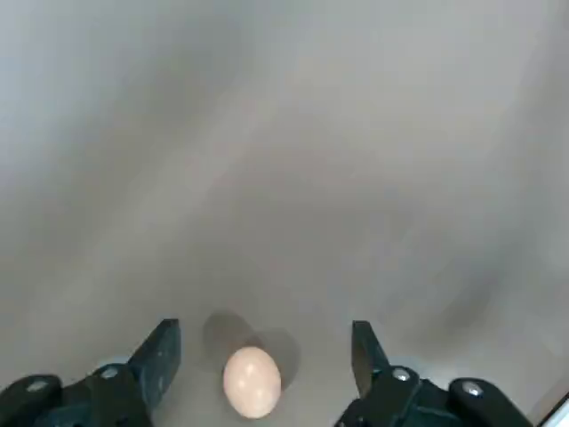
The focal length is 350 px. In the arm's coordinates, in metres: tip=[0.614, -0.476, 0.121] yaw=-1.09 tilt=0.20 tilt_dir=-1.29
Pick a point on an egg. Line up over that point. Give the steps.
Egg: at (252, 375)
Where the gripper would land: (248, 261)
Offset right in the picture ≈ -0.003 m
Offset up in the picture ≈ -0.076 m
Picture right, in the arm's axes = (cos(yaw), sin(yaw)) = (cos(-1.09), sin(-1.09)) = (0.462, -0.887)
Picture up, in the arm's axes = (-sin(yaw), cos(yaw)) = (0.887, 0.462)
Move = offset right × picture right + offset up × picture up = -0.003 × (0.462, -0.887) + (-0.076) × (0.887, 0.462) = (-0.069, -0.032) m
Target = tip + move = (0.614, -0.476) + (-0.069, -0.032) = (0.545, -0.508) m
Length of the move = √((-0.069)² + (-0.032)²) = 0.076 m
Lined up before the move (within 0.02 m)? 0.076 ≥ 0.02, so no
